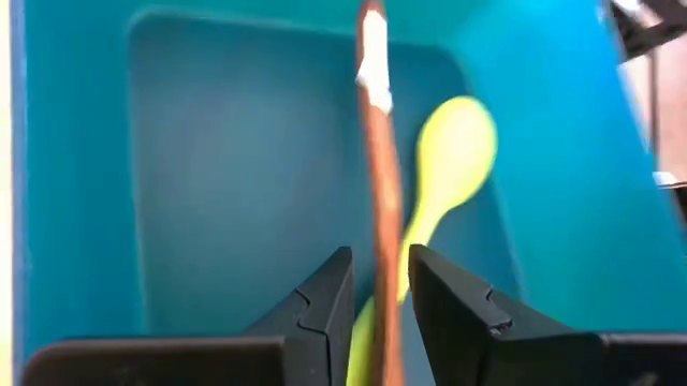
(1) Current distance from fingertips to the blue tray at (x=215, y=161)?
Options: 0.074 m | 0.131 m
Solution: 0.074 m
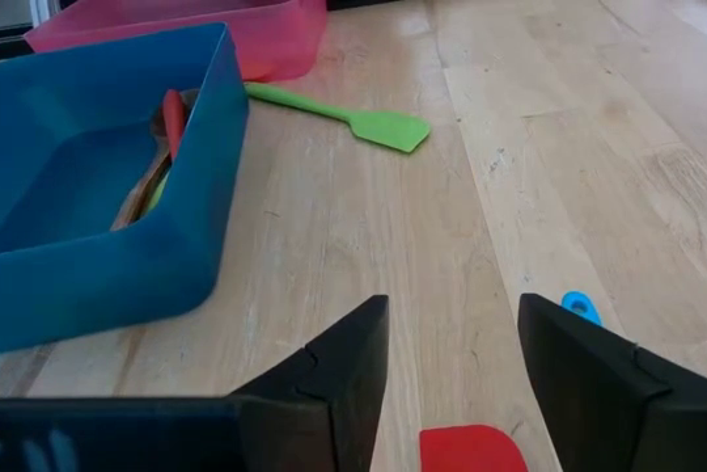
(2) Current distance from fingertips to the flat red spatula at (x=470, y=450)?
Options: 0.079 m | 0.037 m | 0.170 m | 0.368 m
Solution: 0.079 m
